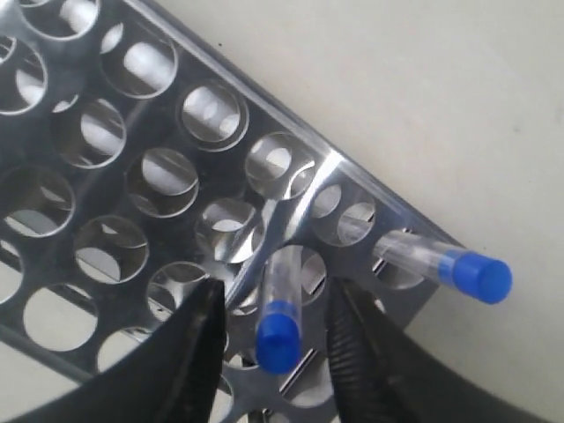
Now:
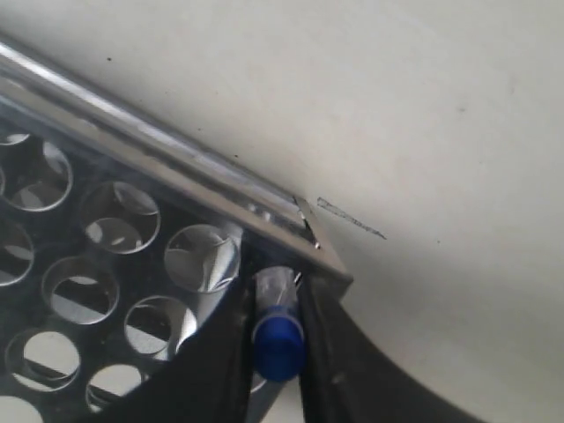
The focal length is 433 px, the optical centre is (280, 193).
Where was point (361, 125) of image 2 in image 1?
[431, 133]
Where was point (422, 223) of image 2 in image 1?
[473, 230]
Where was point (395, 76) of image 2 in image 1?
[465, 93]
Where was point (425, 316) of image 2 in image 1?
[465, 320]
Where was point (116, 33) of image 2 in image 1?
[230, 22]
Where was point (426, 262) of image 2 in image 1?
hidden
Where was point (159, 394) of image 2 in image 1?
on the gripper
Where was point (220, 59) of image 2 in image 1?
[317, 58]
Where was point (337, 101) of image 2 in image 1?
[413, 109]
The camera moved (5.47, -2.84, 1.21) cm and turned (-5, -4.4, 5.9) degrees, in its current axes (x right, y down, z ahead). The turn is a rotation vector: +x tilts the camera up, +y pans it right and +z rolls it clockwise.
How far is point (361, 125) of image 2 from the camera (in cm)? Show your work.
Same point in image 1: (431, 133)
Lens distortion: small
Corrected for the turn = (431, 133) rotated by (5, 4.4, -5.9) degrees = (463, 74)
Parallax in x = 463 − 361 = 102 px
Pixels from centre = 463 − 280 = 183 px
Depth = (focal length × move right − pixels from centre × move ahead) ÷ parallax = (433 × 5.47 − 183 × 1.21) ÷ 102 = (2368.51 − 221.43) ÷ 102 = 2147.08 ÷ 102 = 21.0 cm
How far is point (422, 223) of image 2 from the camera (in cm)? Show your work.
Same point in image 1: (473, 230)
Lens distortion: small
Corrected for the turn = (473, 230) rotated by (5, 4.4, -5.9) degrees = (515, 170)
Parallax in x = 515 − 422 = 93 px
Pixels from centre = 515 − 280 = 235 px
Depth = (focal length × move right − pixels from centre × move ahead) ÷ parallax = (433 × 5.47 − 235 × 1.21) ÷ 93 = (2368.51 − 284.35) ÷ 93 = 2084.16 ÷ 93 = 22.4 cm
